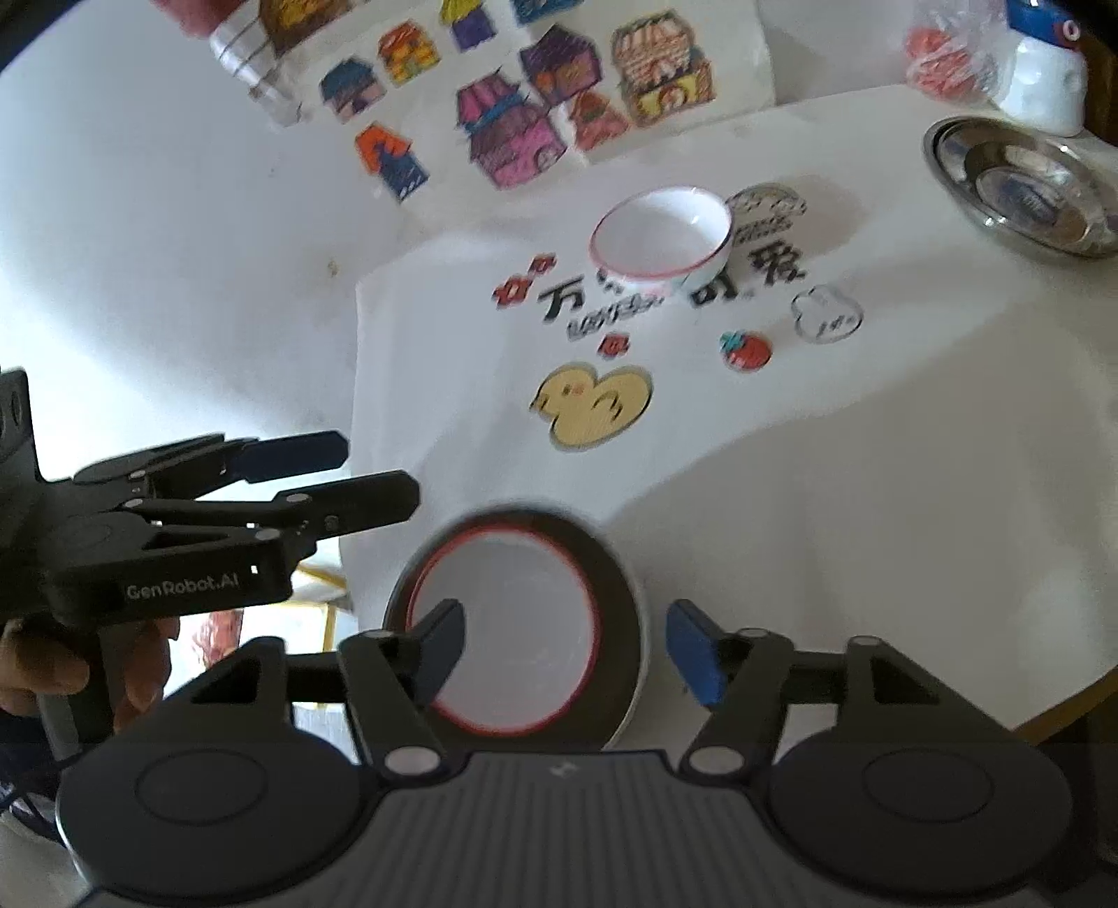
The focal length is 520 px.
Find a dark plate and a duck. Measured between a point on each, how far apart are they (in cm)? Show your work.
Dark plate: pixel (622, 601), depth: about 18.9 cm
Duck: pixel (594, 406), depth: about 29.7 cm
Offset in the image plane: about 8.8 cm
Depth offset = 29.7 - 18.9 = 10.8 cm
Straight-line distance = sqrt(offset in the image plane^2 + depth offset^2) = sqrt(8.8^2 + 10.8^2) = 13.9 cm
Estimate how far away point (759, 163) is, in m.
0.330
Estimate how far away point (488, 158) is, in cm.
38.9
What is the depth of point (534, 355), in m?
0.333
